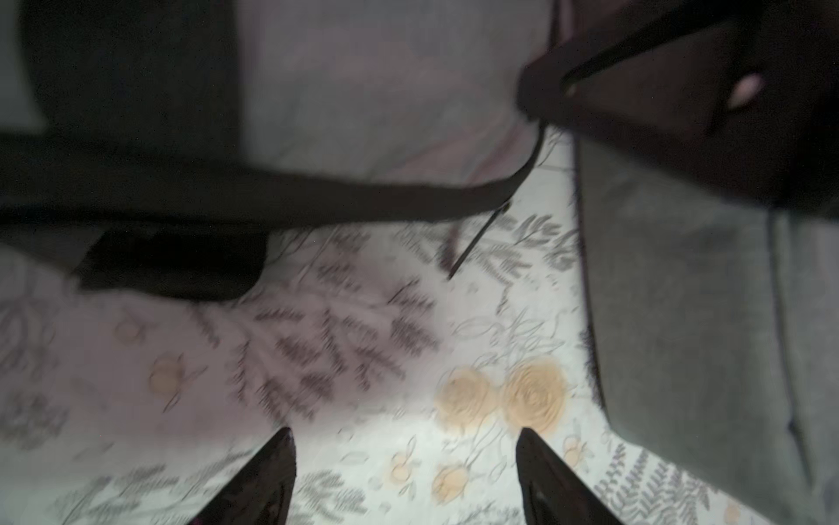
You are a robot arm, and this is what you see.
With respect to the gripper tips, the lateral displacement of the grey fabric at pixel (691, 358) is 11 cm to the right.
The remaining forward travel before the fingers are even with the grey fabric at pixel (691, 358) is 2 cm.
